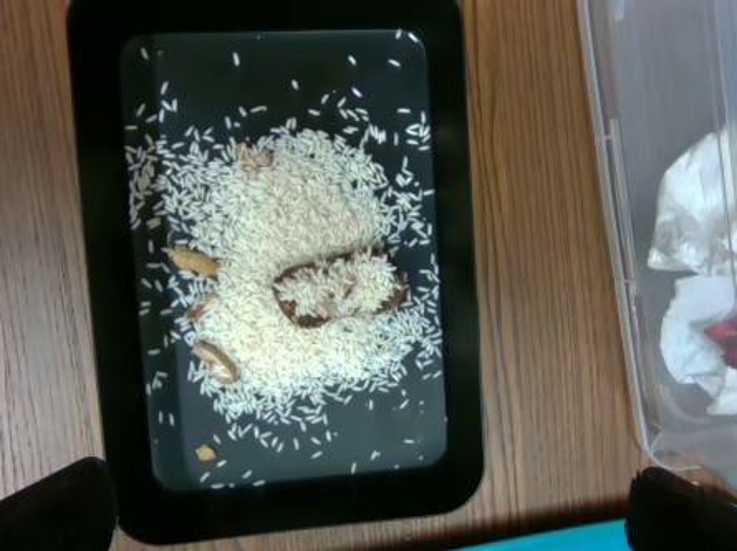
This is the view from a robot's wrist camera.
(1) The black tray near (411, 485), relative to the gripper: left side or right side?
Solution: Right.
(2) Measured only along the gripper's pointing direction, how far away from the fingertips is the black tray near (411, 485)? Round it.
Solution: 16 cm.
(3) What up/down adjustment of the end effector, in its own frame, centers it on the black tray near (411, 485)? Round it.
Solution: 16 cm down.
